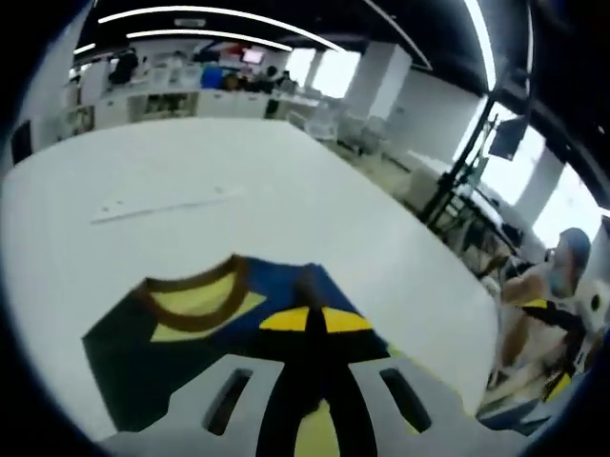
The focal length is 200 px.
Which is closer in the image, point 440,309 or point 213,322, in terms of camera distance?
point 213,322

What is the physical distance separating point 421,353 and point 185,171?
21.33 inches

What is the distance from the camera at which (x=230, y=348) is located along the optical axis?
159mm

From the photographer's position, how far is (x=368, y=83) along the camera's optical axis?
3231 mm

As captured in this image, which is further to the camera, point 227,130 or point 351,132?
point 351,132

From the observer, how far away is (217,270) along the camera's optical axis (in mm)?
222

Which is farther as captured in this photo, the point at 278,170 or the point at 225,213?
the point at 278,170

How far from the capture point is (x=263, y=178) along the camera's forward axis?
1.425 feet

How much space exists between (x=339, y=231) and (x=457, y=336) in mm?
303

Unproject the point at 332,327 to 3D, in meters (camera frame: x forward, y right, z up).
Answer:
(0.084, 0.008, -0.048)

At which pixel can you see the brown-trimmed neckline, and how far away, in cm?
(195, 298), 18.5 cm

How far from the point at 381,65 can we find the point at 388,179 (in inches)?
92.52

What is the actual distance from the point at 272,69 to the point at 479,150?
144.42 inches

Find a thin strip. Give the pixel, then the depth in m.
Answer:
(143, 211), 0.243 m

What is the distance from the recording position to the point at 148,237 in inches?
8.50

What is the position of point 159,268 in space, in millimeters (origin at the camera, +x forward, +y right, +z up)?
(192, -192, -58)

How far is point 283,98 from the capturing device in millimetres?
2135

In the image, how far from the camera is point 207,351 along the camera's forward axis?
14.7 centimetres

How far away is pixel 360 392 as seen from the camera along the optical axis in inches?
1.65
